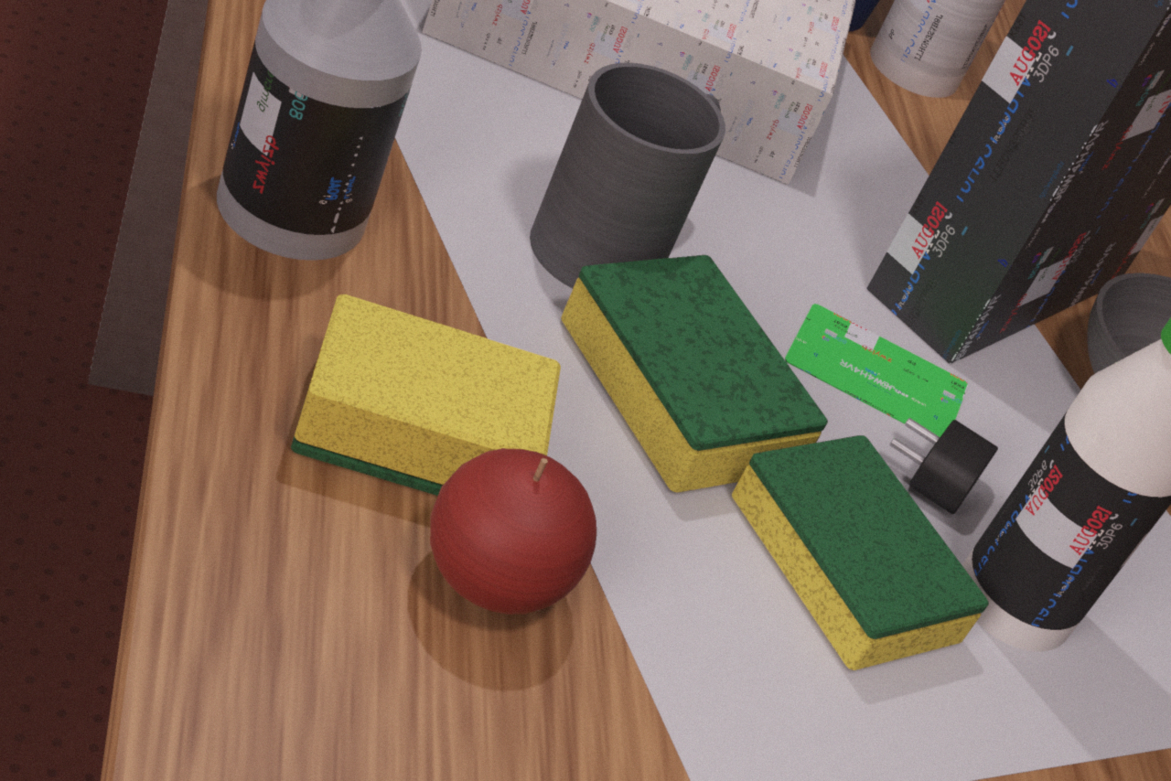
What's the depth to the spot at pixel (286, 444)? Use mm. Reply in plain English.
From the lens, the spot at pixel (286, 444) is about 779mm away.
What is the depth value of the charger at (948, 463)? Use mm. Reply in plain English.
By my estimate, the charger at (948, 463) is 867mm from the camera.
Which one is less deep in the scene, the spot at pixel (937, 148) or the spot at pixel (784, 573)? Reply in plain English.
Between the spot at pixel (937, 148) and the spot at pixel (784, 573), the one that comes first in depth is the spot at pixel (784, 573).
